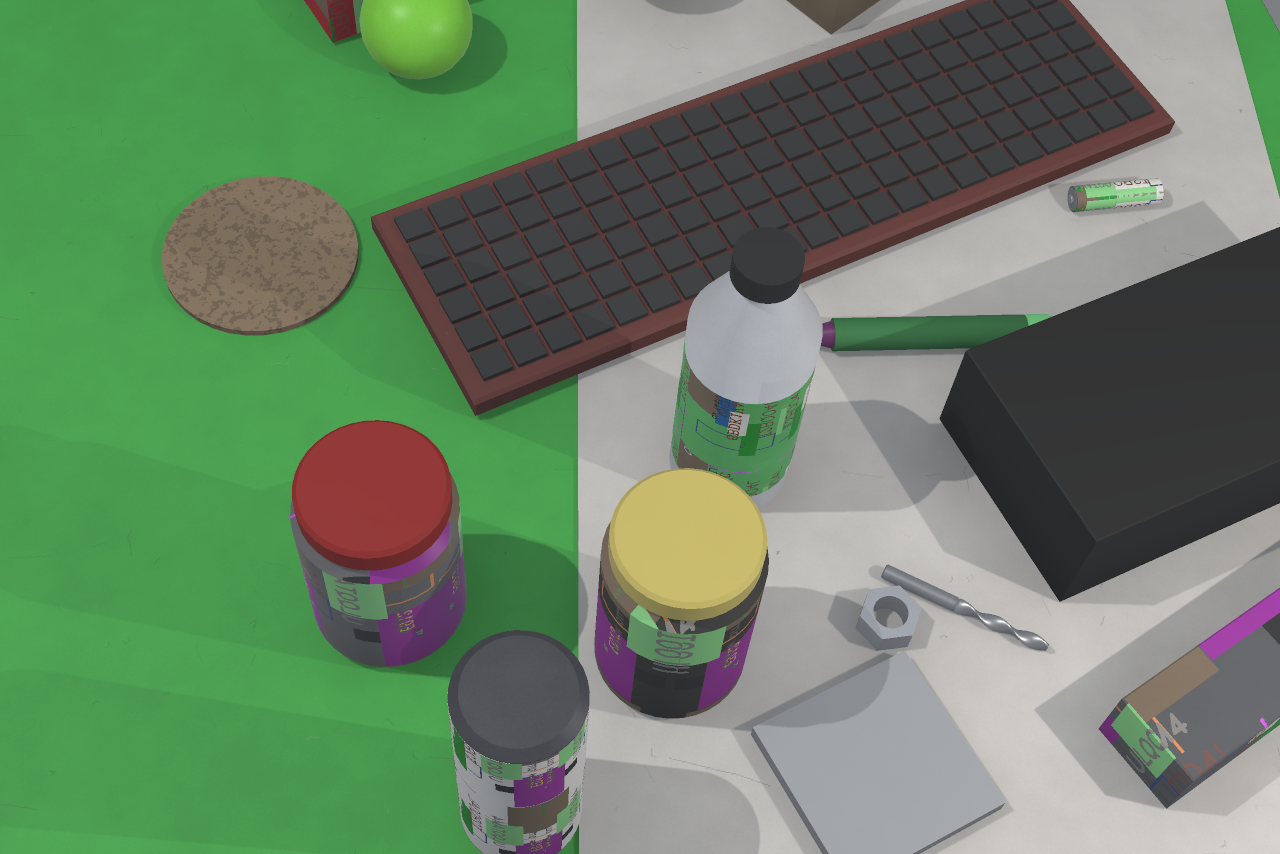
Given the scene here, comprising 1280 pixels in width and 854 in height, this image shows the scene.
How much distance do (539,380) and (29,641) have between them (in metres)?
0.269

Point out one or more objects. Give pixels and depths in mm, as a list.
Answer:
- coaster (260,255): 888 mm
- nut (894,603): 797 mm

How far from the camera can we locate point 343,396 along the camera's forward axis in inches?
33.51

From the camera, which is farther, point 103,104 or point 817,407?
point 103,104

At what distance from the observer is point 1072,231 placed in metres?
0.928

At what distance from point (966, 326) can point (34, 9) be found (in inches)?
22.00

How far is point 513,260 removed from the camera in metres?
0.877

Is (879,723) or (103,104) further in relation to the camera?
(103,104)

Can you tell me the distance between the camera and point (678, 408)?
2.593 ft

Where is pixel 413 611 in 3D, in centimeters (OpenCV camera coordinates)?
(-9.7, 7.9, 72.9)

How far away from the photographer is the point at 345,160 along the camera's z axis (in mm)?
930

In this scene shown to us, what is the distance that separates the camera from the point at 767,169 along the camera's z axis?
3.020ft

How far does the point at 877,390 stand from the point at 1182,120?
0.883ft

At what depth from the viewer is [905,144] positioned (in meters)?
0.932

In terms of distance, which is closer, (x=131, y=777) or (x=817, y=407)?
(x=131, y=777)

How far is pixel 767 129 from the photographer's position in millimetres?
933

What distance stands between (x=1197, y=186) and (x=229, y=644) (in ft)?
1.898

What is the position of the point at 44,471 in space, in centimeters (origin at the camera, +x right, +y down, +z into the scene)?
(-28.8, 2.2, 82.0)
